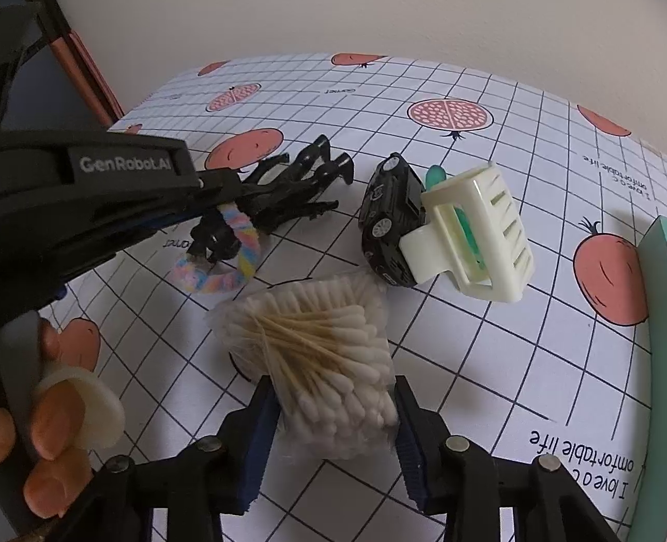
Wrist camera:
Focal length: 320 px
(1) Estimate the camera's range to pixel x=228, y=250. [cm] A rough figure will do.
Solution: I'd estimate 16 cm.
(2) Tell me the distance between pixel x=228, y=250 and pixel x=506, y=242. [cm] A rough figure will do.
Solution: The distance is about 13 cm.
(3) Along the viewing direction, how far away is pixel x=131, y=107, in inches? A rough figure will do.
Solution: Roughly 39 in.
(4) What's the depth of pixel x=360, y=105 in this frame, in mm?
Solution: 255 mm, roughly.
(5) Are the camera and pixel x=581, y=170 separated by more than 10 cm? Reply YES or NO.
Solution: YES.
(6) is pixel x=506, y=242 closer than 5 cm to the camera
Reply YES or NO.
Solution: NO.
